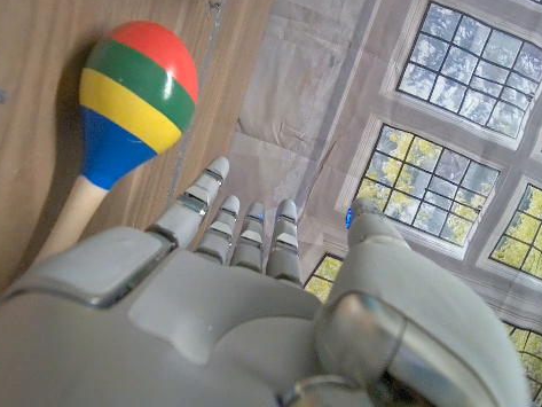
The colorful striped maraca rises 5.6cm from the table.
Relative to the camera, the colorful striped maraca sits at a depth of 12.5cm.
